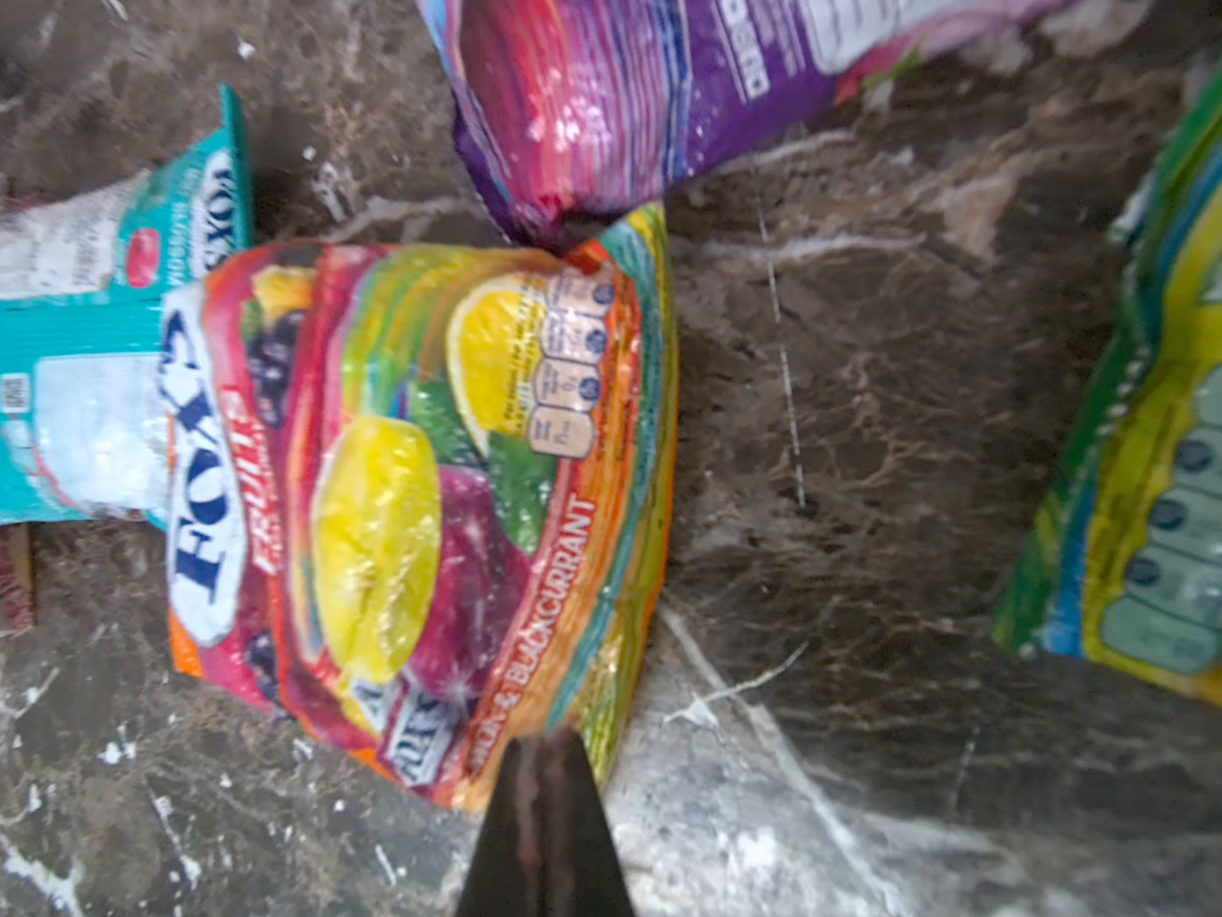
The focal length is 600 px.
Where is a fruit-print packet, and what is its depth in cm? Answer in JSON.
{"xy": [424, 404], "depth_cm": 11.3}
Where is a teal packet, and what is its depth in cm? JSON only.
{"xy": [55, 278], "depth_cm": 19.4}
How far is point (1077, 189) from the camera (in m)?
0.108
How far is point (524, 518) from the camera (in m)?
0.113
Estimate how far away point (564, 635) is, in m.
0.117
